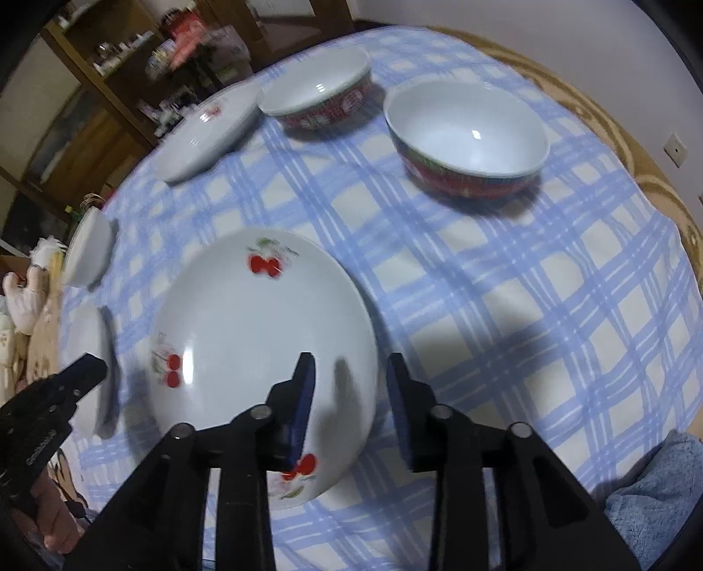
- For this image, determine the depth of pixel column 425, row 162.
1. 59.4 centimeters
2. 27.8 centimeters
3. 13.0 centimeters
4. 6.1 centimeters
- 3
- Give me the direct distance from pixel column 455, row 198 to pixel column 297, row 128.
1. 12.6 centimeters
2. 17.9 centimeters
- 2
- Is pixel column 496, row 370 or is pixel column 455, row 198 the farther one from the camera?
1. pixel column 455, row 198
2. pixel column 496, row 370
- 1
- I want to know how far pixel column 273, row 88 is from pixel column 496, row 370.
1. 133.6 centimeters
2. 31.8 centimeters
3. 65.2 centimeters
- 2
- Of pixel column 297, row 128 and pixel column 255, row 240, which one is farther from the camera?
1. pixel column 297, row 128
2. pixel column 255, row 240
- 1
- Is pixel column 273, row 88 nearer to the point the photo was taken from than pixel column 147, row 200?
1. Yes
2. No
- 1
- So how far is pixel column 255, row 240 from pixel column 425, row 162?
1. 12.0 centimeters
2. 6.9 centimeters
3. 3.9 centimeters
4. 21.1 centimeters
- 1
